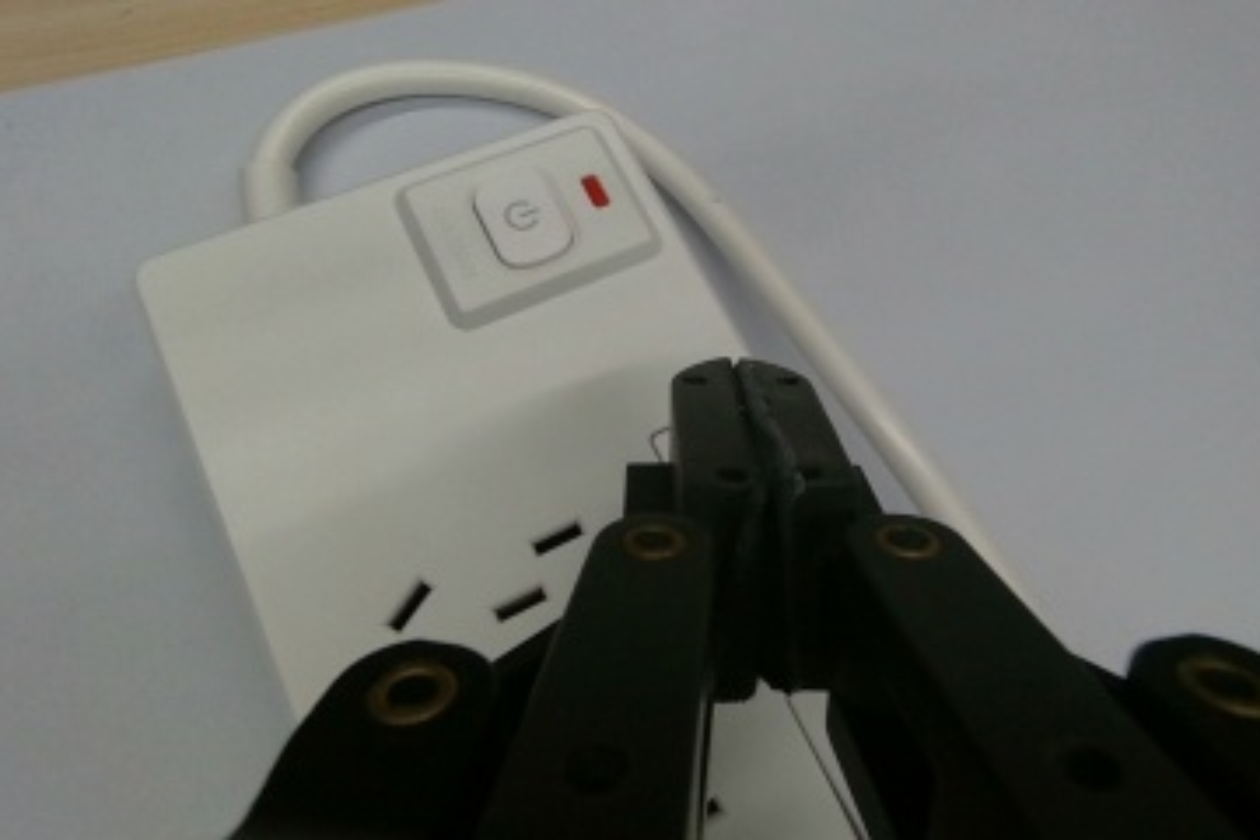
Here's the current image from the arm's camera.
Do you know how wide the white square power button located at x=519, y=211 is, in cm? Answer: Just about 1.4 centimeters.
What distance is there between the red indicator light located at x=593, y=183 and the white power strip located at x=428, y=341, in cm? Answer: approx 4.0 centimeters
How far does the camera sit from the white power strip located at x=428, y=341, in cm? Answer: 12.3 centimeters.
